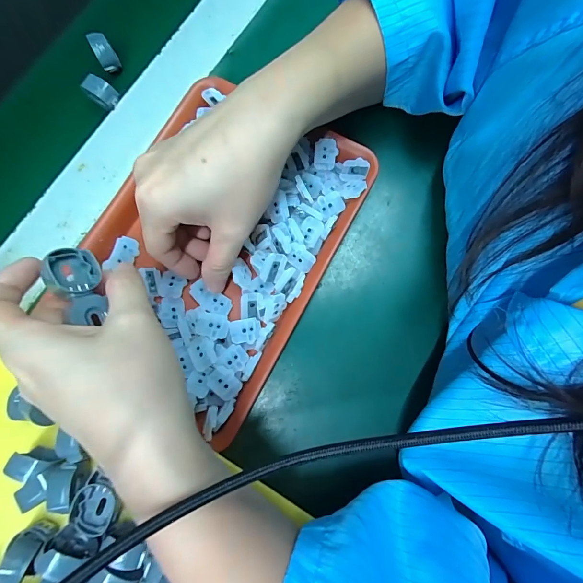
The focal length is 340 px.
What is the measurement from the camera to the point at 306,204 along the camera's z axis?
0.249 meters

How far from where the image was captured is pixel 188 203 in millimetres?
184

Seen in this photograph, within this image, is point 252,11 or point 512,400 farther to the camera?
point 252,11

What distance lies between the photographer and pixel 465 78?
21.2 centimetres

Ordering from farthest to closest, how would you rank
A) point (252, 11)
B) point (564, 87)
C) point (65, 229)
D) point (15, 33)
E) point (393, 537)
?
point (15, 33) → point (252, 11) → point (65, 229) → point (393, 537) → point (564, 87)

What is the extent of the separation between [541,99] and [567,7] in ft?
0.156

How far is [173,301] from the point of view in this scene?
242 millimetres

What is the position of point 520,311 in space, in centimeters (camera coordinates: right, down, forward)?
(10.6, 0.9, 15.9)

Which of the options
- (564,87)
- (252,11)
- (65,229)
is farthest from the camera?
(252,11)

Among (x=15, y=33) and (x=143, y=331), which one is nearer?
(x=143, y=331)

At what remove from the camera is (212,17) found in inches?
11.86

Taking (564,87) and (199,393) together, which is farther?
(199,393)

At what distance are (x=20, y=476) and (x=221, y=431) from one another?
12.0 cm

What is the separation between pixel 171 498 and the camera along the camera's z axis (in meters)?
0.132

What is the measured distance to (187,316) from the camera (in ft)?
0.777

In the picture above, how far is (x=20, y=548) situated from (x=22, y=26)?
3.378 feet

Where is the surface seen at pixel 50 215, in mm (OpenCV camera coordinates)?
(-188, -59, 267)

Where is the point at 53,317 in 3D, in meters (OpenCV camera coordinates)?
(-0.130, 0.014, 0.187)

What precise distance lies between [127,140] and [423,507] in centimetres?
32.9

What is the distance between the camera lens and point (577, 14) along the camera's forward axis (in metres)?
0.166

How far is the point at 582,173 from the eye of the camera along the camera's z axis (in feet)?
0.493

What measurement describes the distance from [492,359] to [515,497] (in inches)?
2.27

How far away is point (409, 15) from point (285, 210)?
0.441 ft
